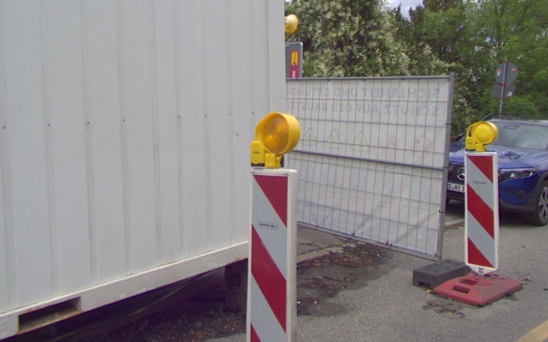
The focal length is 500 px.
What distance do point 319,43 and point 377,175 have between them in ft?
36.1

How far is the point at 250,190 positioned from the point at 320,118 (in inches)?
59.1

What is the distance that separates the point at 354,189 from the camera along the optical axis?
5.95 metres

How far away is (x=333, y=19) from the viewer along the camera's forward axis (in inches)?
595

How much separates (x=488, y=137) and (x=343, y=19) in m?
6.27

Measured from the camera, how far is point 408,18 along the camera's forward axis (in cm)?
2372

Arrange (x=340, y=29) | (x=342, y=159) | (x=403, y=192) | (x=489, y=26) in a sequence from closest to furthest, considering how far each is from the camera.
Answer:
(x=403, y=192), (x=342, y=159), (x=340, y=29), (x=489, y=26)

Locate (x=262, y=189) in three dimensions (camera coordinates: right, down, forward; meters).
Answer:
(-0.16, 0.25, 6.92)

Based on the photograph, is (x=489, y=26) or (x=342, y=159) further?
(x=489, y=26)

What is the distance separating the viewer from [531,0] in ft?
60.8

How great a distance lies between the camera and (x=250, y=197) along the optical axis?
703 centimetres

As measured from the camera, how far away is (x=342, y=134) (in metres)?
6.04

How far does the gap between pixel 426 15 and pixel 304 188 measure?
18.2m

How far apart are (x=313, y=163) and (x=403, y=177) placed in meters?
1.19

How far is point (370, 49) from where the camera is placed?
14.9 metres

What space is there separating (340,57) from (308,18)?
1951 mm

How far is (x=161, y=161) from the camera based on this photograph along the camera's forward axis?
3171mm

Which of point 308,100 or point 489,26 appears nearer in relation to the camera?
point 308,100

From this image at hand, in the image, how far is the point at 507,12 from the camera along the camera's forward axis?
18.9 meters

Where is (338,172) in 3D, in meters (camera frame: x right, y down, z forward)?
(0.76, 0.01, 6.09)

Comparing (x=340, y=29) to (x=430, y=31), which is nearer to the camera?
(x=340, y=29)

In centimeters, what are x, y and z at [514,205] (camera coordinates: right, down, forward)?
(357, 48, 800)

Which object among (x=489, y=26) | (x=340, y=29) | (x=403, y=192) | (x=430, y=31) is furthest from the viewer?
(x=430, y=31)
